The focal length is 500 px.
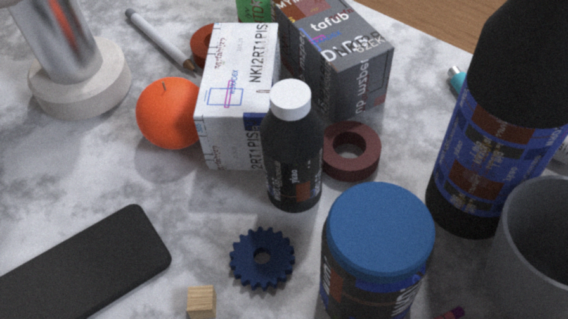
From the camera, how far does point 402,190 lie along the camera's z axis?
329 mm

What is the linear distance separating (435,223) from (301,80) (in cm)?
20.6

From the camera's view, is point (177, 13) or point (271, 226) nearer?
point (271, 226)

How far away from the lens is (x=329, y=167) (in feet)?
1.522

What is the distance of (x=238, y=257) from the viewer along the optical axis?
1.373 ft

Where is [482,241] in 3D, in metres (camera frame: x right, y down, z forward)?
(0.170, 0.071, 0.429)

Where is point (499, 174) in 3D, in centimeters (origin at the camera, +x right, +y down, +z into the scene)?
(15.2, 1.0, 35.2)

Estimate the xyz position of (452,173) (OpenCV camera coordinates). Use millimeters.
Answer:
(130, 11, 384)

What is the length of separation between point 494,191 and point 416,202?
0.273ft

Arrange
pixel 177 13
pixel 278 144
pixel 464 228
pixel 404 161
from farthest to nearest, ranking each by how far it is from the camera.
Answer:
1. pixel 177 13
2. pixel 404 161
3. pixel 464 228
4. pixel 278 144

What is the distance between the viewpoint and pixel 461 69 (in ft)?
1.809

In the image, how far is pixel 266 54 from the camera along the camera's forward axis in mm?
463

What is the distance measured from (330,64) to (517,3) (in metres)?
0.196

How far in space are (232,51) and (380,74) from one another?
0.143m

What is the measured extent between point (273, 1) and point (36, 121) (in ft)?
0.924

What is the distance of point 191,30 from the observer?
61.0 centimetres

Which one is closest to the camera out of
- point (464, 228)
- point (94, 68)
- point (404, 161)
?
point (464, 228)

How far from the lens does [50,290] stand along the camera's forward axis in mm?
410

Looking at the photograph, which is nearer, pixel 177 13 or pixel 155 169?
pixel 155 169

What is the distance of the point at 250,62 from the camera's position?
45.8 cm

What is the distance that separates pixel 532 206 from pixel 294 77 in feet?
0.915

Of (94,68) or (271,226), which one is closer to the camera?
(271,226)

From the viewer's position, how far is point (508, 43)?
285 mm
